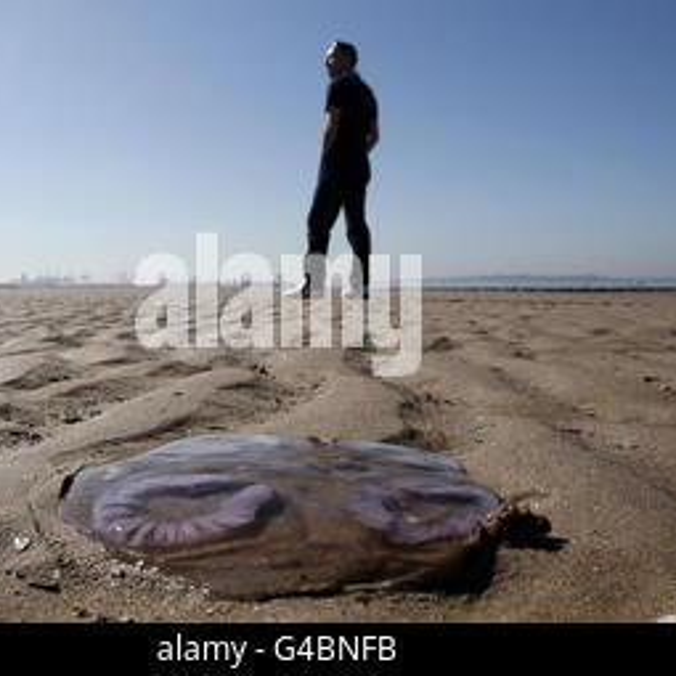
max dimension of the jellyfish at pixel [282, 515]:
24.0 centimeters
